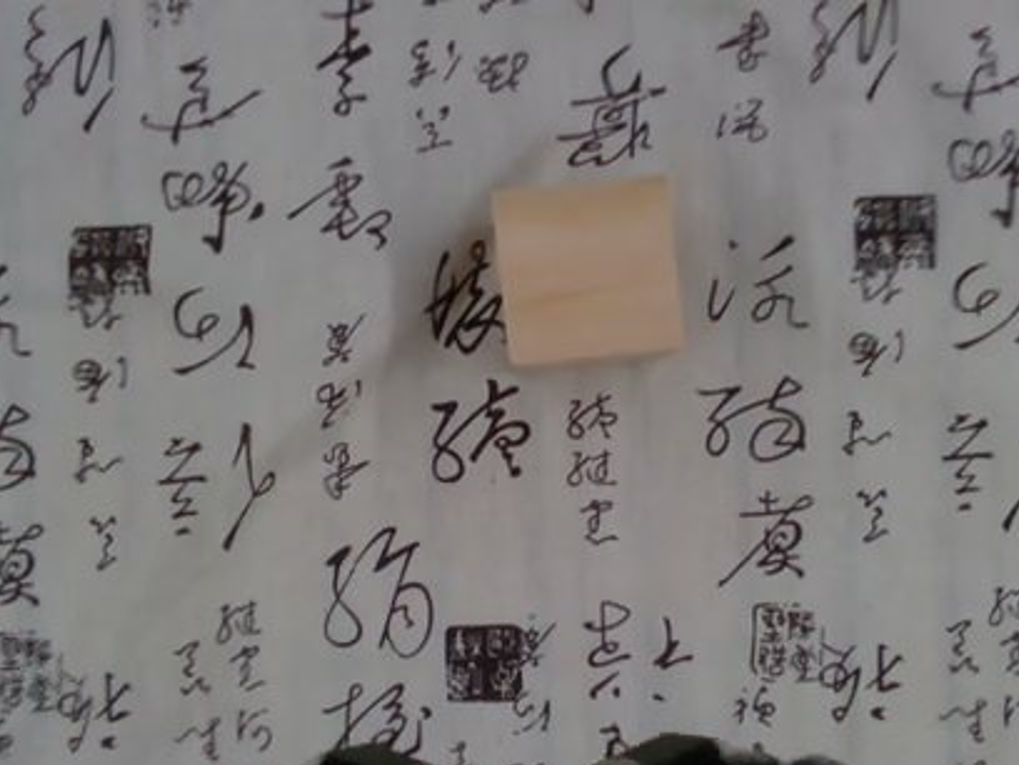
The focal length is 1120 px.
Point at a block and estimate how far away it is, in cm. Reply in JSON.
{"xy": [588, 276], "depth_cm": 38.4}
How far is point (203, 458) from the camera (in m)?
0.44
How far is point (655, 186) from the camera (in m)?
0.38
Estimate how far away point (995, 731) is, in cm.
43.7
